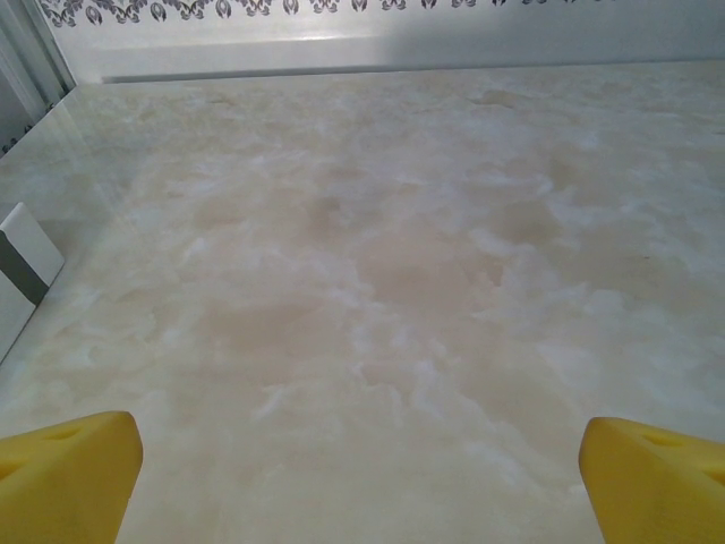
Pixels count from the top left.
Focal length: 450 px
Can you estimate how far the spot at pixel (569, 113) is from the spot at pixel (333, 483), in centimetres? approx. 30 centimetres
How far is the spot at pixel (199, 303) away from the spot at pixel (573, 370), in centimetres? approx. 17 centimetres
checking depth order, the spot at pixel (573, 370) or the spot at pixel (713, 144) nearer the camera? the spot at pixel (573, 370)
